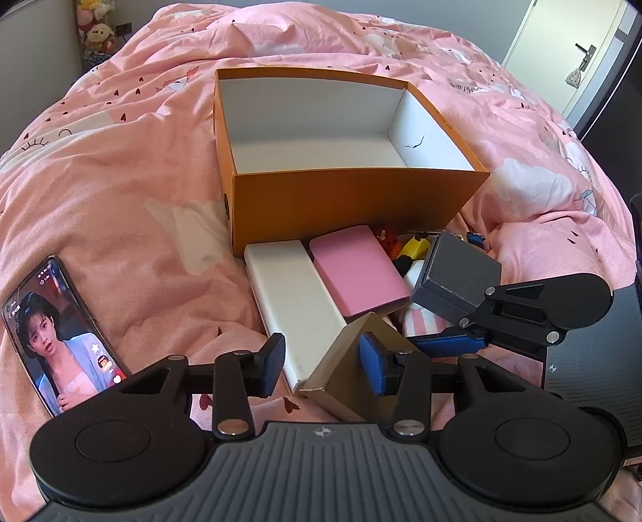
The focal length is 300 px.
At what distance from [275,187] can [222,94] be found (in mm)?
213

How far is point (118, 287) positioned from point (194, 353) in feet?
0.236

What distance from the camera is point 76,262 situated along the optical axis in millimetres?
166

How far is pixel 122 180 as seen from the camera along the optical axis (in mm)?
237

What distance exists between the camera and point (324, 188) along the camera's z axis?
0.253 metres

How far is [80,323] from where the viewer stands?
0.149 meters

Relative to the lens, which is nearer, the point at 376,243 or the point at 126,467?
the point at 126,467

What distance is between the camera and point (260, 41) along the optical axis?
55.9 cm

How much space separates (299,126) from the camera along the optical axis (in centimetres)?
42.7

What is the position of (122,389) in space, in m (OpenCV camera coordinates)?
(-0.058, 0.035, 0.068)

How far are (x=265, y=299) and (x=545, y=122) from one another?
742 millimetres

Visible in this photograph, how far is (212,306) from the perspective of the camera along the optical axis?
234 millimetres

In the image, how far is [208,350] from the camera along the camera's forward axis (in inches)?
7.61

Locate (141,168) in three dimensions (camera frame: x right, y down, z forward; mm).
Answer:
(-216, -120, 297)

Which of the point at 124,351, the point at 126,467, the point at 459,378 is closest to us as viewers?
the point at 126,467

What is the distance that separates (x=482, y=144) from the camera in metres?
0.406

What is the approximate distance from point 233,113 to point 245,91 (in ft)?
0.127

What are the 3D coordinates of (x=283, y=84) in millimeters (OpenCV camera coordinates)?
(-53, -250, 349)

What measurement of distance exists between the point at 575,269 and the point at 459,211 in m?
0.192

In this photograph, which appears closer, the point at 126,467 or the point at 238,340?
the point at 126,467

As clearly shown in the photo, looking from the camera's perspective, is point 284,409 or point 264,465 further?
point 284,409

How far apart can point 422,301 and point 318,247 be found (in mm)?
120

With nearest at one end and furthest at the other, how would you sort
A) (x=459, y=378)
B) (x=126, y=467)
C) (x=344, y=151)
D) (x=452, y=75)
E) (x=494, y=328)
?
(x=126, y=467) < (x=459, y=378) < (x=494, y=328) < (x=344, y=151) < (x=452, y=75)
